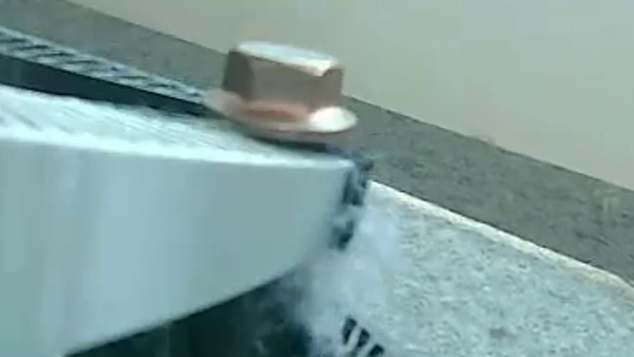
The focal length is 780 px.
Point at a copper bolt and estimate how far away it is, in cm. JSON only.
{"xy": [279, 90], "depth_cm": 10.2}
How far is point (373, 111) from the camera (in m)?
0.537
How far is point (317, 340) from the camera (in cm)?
11.3
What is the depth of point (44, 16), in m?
0.649
